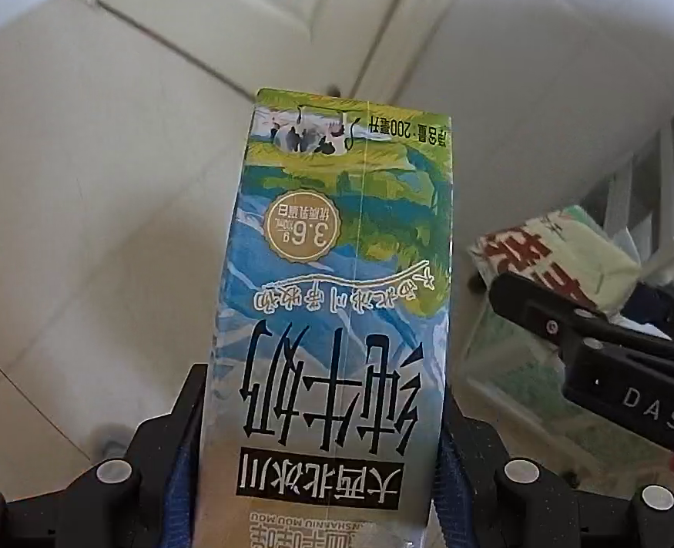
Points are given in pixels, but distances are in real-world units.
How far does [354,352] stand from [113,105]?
3.790 feet

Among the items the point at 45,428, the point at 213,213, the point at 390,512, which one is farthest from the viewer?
the point at 213,213

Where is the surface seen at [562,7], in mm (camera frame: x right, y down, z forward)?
(389, -440, 651)

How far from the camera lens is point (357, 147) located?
0.115 metres

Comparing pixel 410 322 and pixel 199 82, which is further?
pixel 199 82

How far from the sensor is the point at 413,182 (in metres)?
0.113

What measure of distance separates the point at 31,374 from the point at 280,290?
85.3 cm

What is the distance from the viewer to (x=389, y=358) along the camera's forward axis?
101 mm

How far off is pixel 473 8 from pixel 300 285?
0.836 m

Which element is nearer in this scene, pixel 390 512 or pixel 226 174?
pixel 390 512

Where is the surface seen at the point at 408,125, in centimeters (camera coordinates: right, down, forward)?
(1.9, -3.8, 11.8)

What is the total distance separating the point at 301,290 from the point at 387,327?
2.0 cm

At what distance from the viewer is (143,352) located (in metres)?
0.832

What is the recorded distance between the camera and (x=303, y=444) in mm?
94

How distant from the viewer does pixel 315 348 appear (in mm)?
100

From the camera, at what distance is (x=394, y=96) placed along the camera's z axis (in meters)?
0.993

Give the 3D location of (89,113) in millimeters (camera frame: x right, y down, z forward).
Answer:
(-592, -381, 993)

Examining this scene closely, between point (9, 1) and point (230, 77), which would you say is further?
point (230, 77)

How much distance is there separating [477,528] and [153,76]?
127.2 centimetres

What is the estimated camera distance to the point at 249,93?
1.193 metres

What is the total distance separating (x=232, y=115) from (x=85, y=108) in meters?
0.374

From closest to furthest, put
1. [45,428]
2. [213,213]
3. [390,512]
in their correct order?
[390,512], [45,428], [213,213]

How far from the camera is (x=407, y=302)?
0.104 meters
